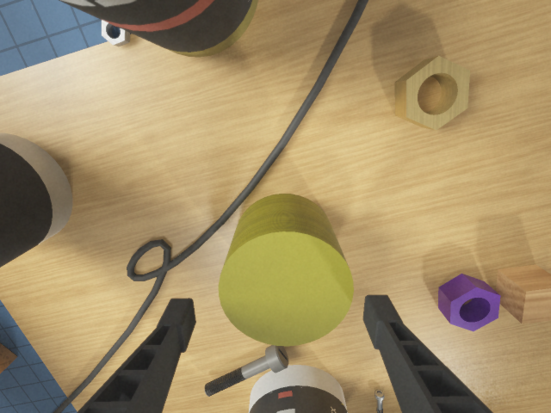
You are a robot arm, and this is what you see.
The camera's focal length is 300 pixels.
Relative to where the gripper currently aims, the cylinder lies 2 mm to the right and 17 mm up.
Before approaching the nut at (x=473, y=309), the arm must first move 112 mm to the right and 33 mm down.
The displacement from the fingertips to the nut at (x=449, y=93) in the end-effector frame is 75 mm to the right, 83 mm up and 40 mm forward.
To line up with the cube at (x=525, y=292), the gripper must shift right.
Relative to where the jaws point in the wrist view, the nut at (x=109, y=36) is 106 mm up.
